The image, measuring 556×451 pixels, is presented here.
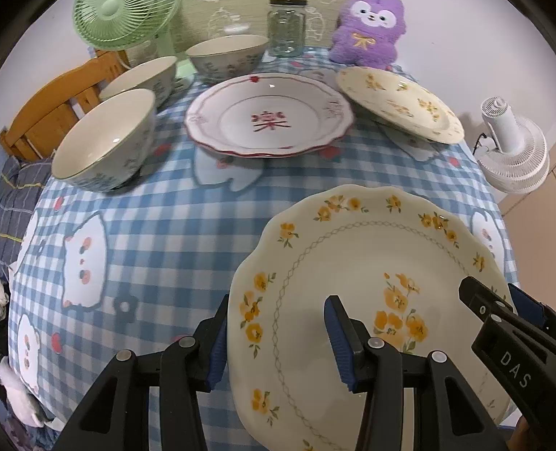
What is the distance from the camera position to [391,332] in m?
0.12

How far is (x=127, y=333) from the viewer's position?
0.13 meters

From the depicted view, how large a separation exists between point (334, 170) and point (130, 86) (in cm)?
33.7

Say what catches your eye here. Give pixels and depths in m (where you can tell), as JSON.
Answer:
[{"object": "glass jar", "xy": [287, 26]}, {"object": "red-trimmed white plate", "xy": [268, 116], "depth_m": 0.237}, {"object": "checked tablecloth", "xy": [152, 225], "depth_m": 0.175}, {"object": "green fan", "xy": [123, 15]}, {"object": "purple plush toy", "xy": [366, 29]}, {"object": "wooden chair", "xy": [44, 120]}]

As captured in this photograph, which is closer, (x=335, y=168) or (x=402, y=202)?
(x=402, y=202)

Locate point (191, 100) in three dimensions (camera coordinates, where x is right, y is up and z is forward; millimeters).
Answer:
(-127, 186, 274)

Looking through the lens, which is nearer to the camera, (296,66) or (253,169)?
(253,169)

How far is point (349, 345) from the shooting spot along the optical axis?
70mm

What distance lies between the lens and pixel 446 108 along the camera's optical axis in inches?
9.78

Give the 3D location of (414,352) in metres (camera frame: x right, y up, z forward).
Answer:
(0.089, -0.081, 0.107)

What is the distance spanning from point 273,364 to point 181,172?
18.8 cm

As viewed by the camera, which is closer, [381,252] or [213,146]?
[381,252]

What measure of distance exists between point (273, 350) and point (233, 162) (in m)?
0.17

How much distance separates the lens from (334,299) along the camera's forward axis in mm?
104

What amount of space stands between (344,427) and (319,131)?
246 millimetres

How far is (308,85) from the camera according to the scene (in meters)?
0.24

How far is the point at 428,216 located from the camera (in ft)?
0.48

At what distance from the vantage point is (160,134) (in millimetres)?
236
